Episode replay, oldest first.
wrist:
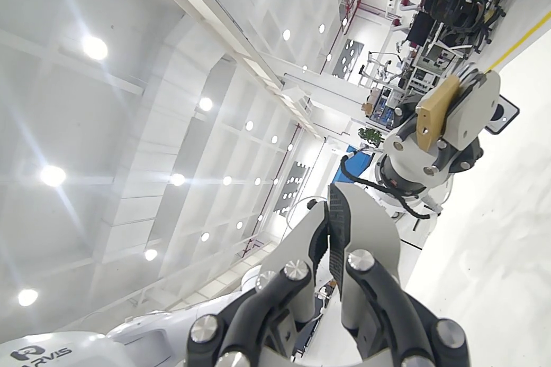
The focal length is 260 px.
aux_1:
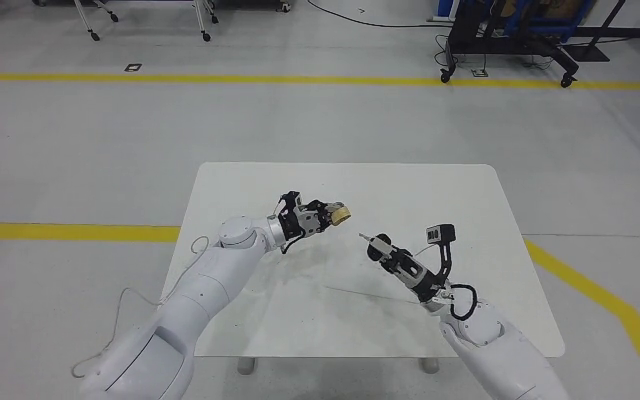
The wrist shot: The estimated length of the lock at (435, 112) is 1.9 inches.
